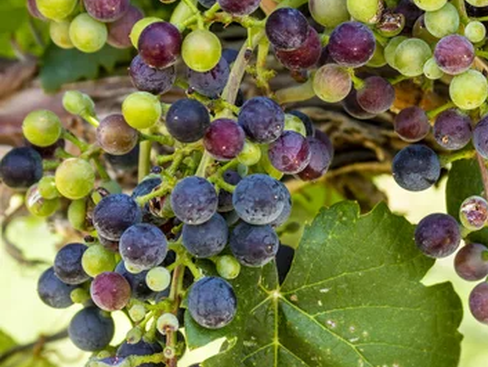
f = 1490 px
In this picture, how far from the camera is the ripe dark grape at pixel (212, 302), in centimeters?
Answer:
It's about 39.5 centimeters away.
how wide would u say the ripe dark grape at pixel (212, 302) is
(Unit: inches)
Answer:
About 0.5 inches across.
